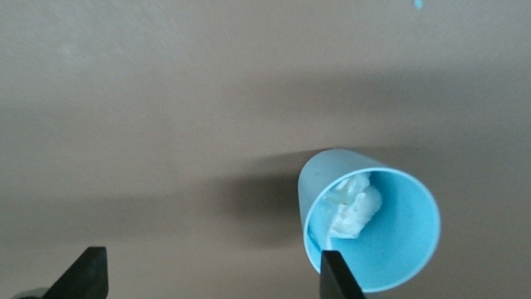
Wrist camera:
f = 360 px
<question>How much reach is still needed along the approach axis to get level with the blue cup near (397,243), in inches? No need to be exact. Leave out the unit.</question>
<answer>3</answer>
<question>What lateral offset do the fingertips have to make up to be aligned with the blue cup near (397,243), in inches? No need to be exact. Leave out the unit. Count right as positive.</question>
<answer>4</answer>
